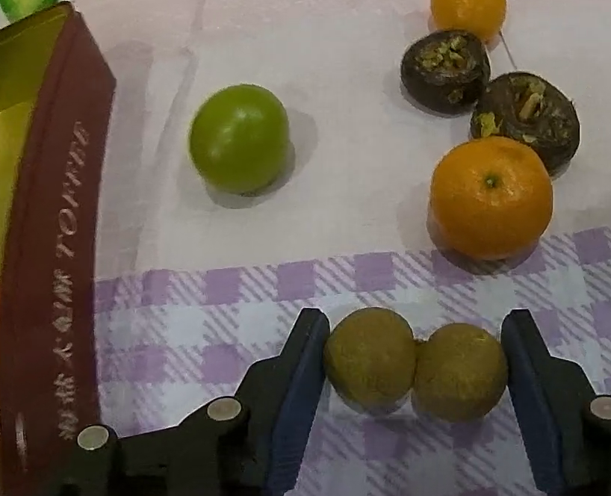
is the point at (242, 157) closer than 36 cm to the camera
Yes.
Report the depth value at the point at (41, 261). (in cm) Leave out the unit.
13.4
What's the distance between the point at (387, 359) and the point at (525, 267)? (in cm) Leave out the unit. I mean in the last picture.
6.6
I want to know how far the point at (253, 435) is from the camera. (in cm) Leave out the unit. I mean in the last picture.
8.0
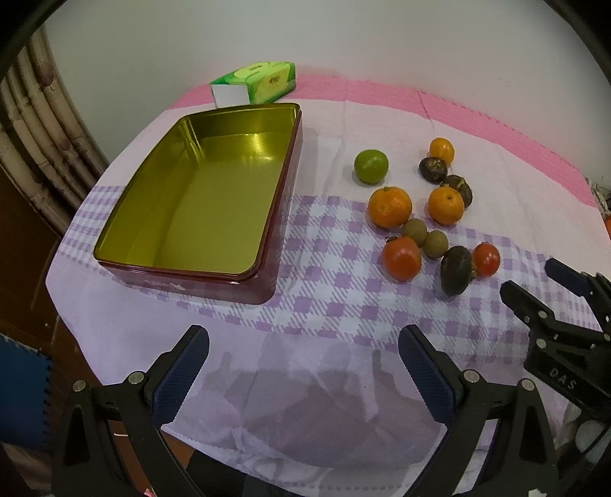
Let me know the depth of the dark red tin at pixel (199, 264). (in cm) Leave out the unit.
20.1
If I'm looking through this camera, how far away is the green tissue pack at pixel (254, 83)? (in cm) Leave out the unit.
29.2
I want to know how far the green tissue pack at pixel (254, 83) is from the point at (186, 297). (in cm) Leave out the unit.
32.9
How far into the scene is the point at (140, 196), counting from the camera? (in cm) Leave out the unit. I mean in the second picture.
20.6
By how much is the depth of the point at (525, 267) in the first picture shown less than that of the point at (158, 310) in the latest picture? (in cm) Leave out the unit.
4.2
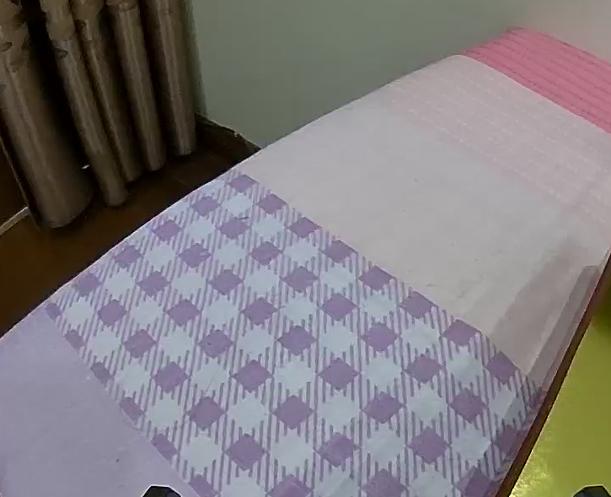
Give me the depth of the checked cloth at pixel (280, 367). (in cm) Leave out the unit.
22.6
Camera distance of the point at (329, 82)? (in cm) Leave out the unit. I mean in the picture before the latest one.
39.7
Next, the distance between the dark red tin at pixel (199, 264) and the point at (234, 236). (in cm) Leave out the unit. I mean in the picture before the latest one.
4.2
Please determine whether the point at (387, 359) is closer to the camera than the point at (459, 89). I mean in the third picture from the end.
Yes.
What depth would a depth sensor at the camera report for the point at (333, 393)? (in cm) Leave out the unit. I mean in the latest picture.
21.6
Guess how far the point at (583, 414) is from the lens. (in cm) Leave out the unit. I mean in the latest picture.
20.0
